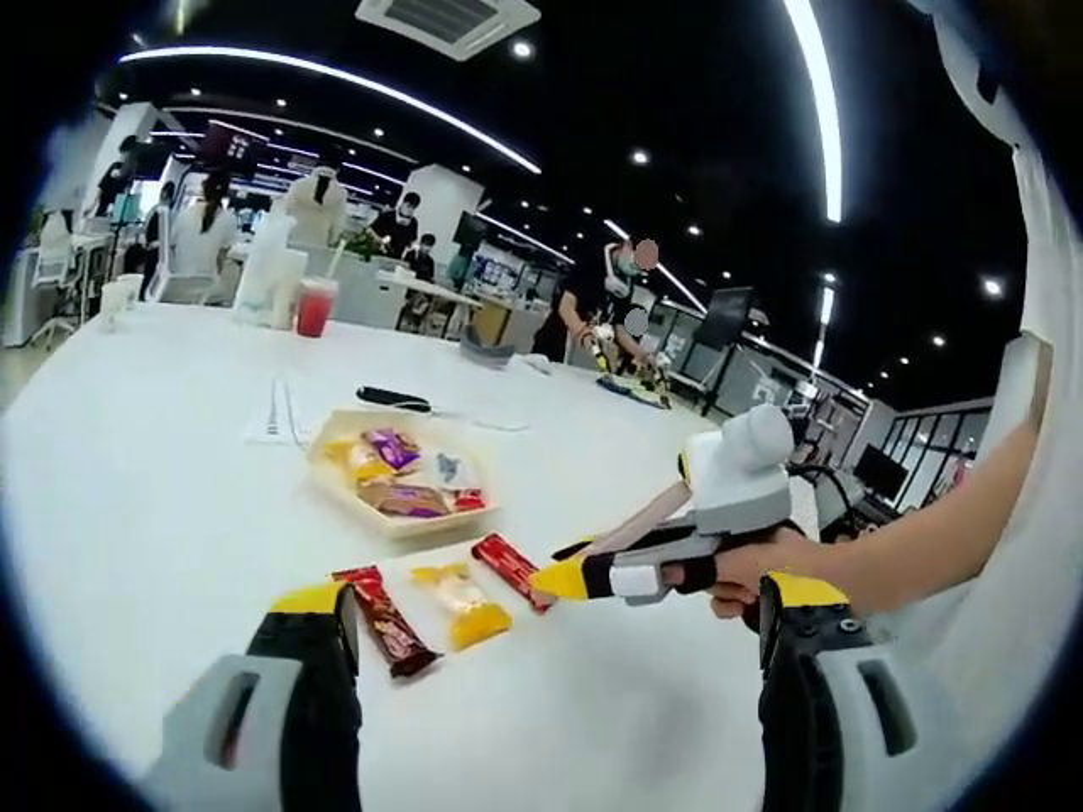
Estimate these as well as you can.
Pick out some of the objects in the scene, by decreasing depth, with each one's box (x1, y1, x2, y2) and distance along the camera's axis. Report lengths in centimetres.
computer monitor: [452, 211, 489, 250], 339.9 cm
computer monitor: [692, 288, 755, 350], 192.7 cm
red drink cup: [296, 279, 338, 338], 60.4 cm
white plastic bag: [234, 208, 305, 328], 52.9 cm
purple candy wrapper: [362, 428, 421, 474], 37.0 cm
red candy bar: [454, 489, 486, 513], 34.6 cm
yellow wrapped snack: [323, 438, 394, 487], 31.0 cm
red candy bar: [472, 533, 555, 614], 30.0 cm
brown wrapped snack: [357, 482, 452, 518], 29.0 cm
yellow wrapped snack: [413, 563, 513, 651], 22.1 cm
red candy bar: [332, 567, 440, 677], 17.8 cm

